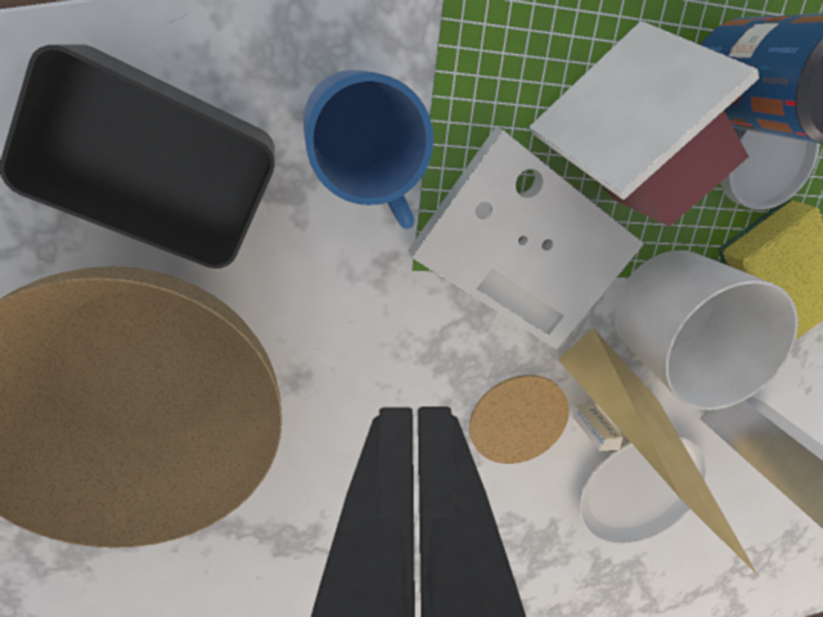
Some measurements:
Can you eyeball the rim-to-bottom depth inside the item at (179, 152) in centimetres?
4.8
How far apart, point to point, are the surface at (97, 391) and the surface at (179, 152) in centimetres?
19.1
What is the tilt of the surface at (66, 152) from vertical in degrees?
90
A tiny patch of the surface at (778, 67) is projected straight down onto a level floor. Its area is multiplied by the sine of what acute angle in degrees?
0
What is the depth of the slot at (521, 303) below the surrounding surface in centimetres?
0.6
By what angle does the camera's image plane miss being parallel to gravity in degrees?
63
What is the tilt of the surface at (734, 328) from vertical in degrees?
4
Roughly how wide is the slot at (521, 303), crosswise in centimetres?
2.1
